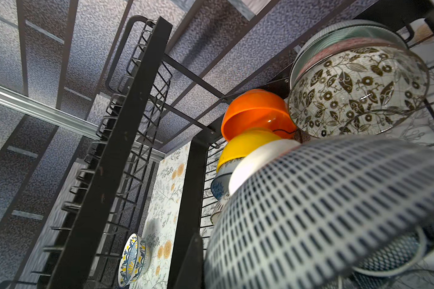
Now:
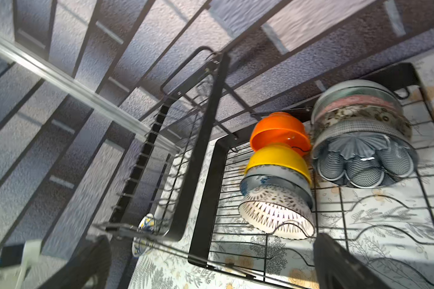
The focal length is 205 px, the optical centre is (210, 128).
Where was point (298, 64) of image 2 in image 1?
[270, 29]
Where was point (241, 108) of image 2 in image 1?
[217, 97]
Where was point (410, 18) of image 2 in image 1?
out of view
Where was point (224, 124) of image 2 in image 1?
[201, 120]
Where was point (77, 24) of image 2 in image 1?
[6, 28]
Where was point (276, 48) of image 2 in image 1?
[240, 14]
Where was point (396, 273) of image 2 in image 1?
out of view
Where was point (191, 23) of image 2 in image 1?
[133, 1]
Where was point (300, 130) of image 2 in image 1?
[280, 106]
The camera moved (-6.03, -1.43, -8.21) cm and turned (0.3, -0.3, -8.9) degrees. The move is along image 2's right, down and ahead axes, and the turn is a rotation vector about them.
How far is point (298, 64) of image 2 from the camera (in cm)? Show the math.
Match in image 1: (270, 29)
Lens distortion: small, but non-square pixels can throw off triangulation
Estimated depth ≈ 45.6 cm
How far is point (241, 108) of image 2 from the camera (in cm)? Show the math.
Match in image 1: (217, 97)
Lens distortion: small
Corrected for the turn = (217, 97) rotated by (-0.3, 0.3, 8.9) degrees = (223, 100)
Parallax in x = 223 - 241 = -18 px
Pixels from centre = 223 - 210 = 13 px
Depth = (focal length * move right - pixels from centre * move ahead) / parallax = (205 * (-6.03) - 13 * (-8.21)) / (-18) = (-1236.15 - (-106.73)) / (-18) = -1129.42 / (-18) = 62.7 cm
